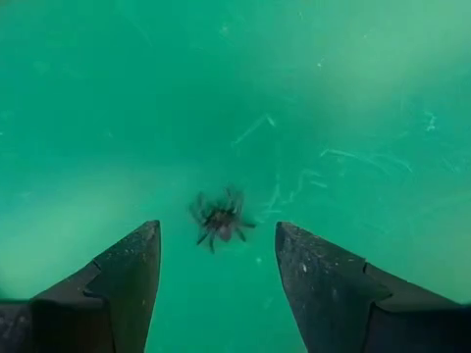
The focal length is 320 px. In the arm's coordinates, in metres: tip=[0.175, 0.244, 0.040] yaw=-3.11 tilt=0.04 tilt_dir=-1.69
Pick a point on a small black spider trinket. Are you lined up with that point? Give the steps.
Small black spider trinket: at (219, 216)
Going straight down, the gripper lands at: (211, 192)
Error right in the picture ≈ 0.004 m
Error up in the picture ≈ -0.013 m
Picture right, in the arm's axes = (cos(yaw), sin(yaw)) = (cos(-3.11), sin(-3.11)) = (-1.000, -0.032)
Picture up, in the arm's axes = (-sin(yaw), cos(yaw)) = (0.032, -1.000)
Move = error right × picture right + error up × picture up = 0.004 × (-1.000, -0.032) + (-0.013) × (0.032, -1.000) = (-0.004, 0.013) m
Goal = tip + move = (0.175, 0.244) + (-0.004, 0.013) = (0.171, 0.257) m
Distance to move = √((-0.004)² + 0.013²) = 0.014 m
Lined up (within 0.02 m)? 0.014 < 0.02, so yes
